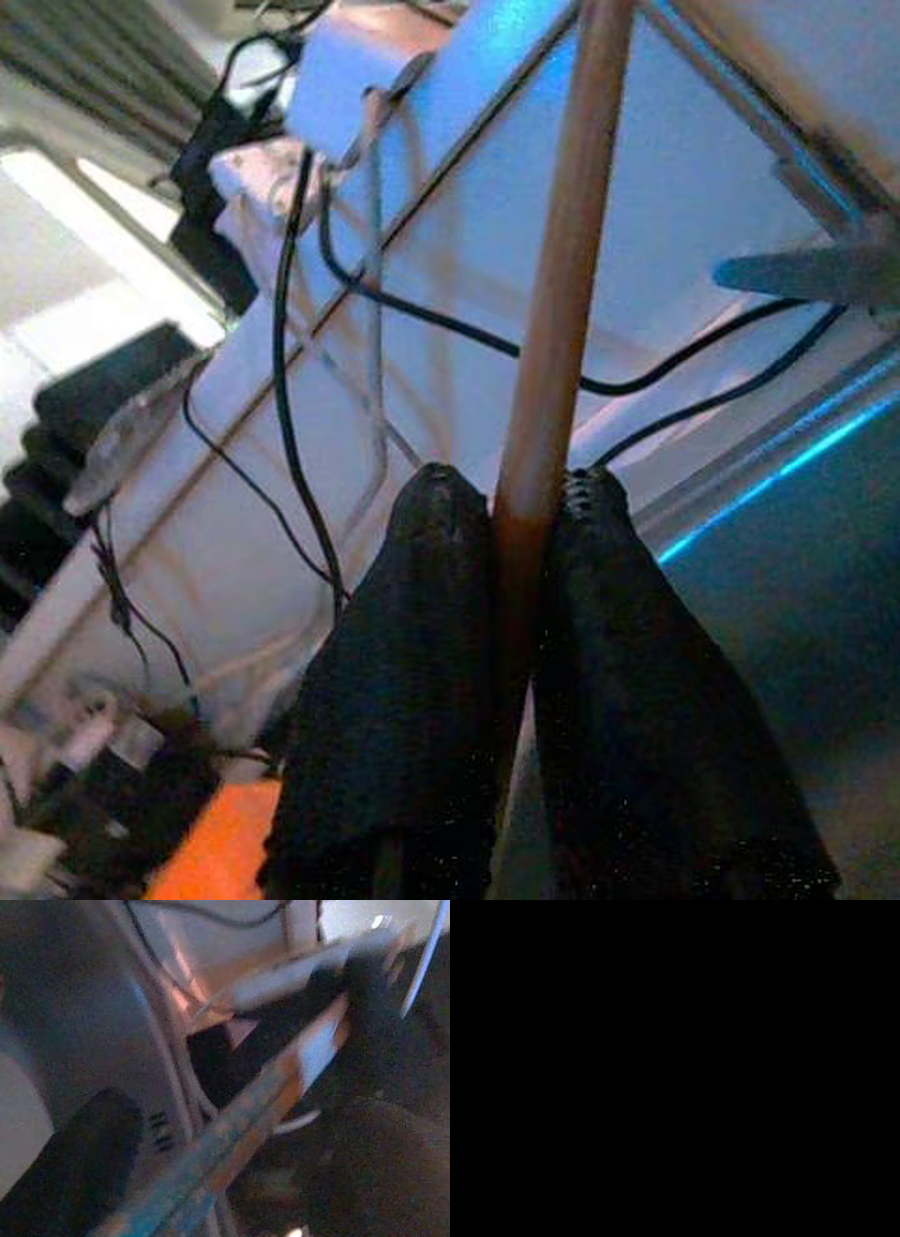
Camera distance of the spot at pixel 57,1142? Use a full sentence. Seen from the camera, the spot at pixel 57,1142 lies at a depth of 75 mm.
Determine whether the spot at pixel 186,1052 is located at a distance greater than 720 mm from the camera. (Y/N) N
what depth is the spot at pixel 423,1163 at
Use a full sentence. From the lens, the spot at pixel 423,1163 is about 77 mm away.
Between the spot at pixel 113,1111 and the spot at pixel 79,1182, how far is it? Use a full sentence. As the crow flies, the spot at pixel 79,1182 to the spot at pixel 113,1111 is 22 mm.
